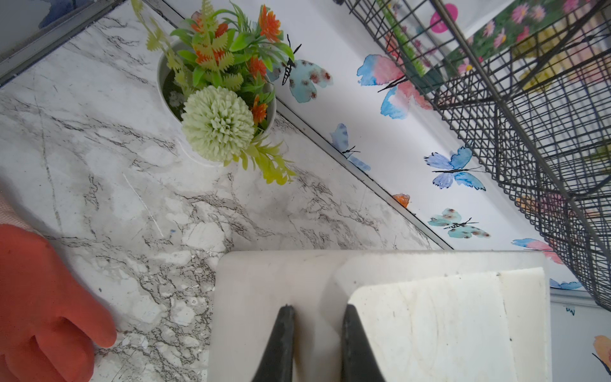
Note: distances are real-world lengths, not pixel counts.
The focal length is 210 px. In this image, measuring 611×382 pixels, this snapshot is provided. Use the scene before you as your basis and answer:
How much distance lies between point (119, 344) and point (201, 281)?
0.326ft

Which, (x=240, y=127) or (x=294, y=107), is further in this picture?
(x=294, y=107)

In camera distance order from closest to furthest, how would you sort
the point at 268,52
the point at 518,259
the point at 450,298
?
the point at 518,259 → the point at 450,298 → the point at 268,52

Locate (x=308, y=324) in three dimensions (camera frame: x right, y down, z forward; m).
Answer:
(0.000, 0.045, 0.080)

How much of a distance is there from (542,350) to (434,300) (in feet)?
0.449

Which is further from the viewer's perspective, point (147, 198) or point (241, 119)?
point (147, 198)

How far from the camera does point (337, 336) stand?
76 millimetres

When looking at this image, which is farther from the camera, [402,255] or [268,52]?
[268,52]

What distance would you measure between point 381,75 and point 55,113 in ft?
1.379

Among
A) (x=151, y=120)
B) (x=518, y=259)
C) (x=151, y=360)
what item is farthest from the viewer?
(x=151, y=120)

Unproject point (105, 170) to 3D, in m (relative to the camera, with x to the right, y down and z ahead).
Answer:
(-0.251, -0.029, 0.264)

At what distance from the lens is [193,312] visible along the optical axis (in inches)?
11.22

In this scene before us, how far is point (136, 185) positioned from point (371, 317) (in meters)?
0.311

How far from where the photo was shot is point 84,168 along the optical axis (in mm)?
255

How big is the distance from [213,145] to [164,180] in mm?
154

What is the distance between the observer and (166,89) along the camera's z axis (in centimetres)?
22.5

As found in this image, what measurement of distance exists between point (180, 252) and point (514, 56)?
44.4cm

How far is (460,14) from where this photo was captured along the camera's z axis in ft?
0.486

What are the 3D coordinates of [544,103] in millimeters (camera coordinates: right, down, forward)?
(296, -108, 268)

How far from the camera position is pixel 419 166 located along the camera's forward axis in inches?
17.27

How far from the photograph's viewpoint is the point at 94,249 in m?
0.247

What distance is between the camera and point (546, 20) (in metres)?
0.148

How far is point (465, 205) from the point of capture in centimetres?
49.6
